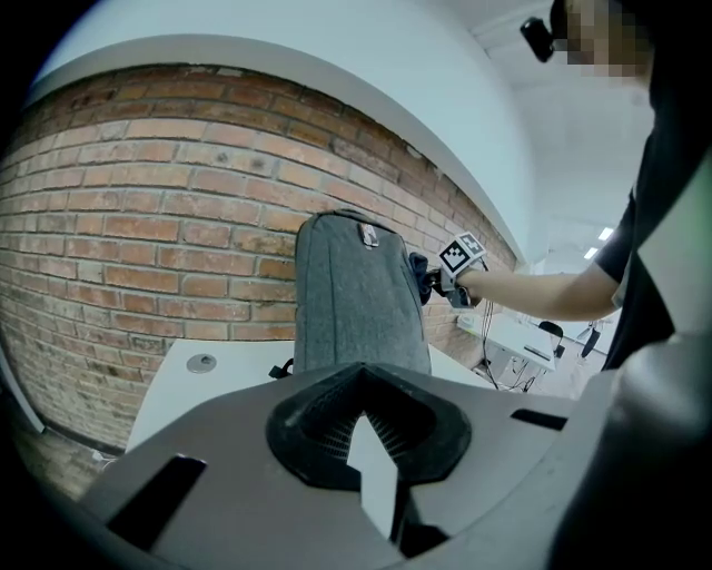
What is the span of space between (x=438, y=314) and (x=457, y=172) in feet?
2.159

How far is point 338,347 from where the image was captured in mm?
219

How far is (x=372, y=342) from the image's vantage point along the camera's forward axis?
0.796ft

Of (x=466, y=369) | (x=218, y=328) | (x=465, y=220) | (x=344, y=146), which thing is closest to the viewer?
(x=218, y=328)

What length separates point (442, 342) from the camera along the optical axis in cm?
93.3

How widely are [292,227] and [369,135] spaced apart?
1.190 feet

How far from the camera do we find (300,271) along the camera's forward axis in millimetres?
268

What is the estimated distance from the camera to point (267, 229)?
353 mm

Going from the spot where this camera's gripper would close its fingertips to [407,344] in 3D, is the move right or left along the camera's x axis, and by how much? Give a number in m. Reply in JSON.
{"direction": "right", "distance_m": 0.077}

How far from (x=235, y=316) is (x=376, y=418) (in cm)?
41.3

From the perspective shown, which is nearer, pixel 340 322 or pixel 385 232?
pixel 340 322

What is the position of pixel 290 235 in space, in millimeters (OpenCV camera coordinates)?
(-163, -115, 383)

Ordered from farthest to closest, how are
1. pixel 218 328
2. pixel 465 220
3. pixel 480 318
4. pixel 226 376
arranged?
pixel 480 318
pixel 465 220
pixel 218 328
pixel 226 376

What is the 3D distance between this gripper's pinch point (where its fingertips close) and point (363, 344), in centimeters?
13.0

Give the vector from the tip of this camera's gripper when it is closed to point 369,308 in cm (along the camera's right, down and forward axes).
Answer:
(1.1, -1.1, 15.8)

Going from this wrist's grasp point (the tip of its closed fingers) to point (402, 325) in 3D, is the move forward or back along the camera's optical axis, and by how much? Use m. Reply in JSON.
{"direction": "forward", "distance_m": 0.169}

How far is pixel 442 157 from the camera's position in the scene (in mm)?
444

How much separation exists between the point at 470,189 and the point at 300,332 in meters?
0.806

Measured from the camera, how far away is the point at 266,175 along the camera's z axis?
0.317 meters

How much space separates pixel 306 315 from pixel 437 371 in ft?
1.394

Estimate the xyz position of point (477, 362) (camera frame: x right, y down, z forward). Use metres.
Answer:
(1.471, 0.982, 1.697)

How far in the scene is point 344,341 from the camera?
0.225m

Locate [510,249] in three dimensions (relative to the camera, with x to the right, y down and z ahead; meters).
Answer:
(1.489, -0.323, 1.301)

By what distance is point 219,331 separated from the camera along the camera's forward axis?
1.123ft

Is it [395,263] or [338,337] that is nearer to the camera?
[338,337]

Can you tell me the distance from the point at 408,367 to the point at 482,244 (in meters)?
1.028

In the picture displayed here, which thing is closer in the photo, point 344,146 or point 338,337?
point 338,337
